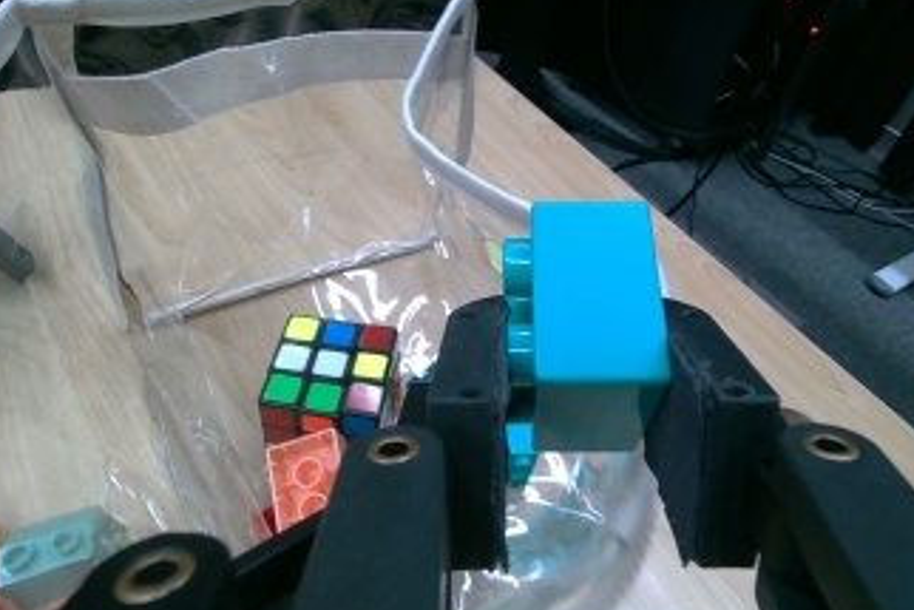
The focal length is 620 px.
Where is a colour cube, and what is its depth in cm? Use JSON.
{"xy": [333, 373], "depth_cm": 29.3}
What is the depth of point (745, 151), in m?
1.86
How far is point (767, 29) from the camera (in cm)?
176.3
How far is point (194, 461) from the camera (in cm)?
31.2
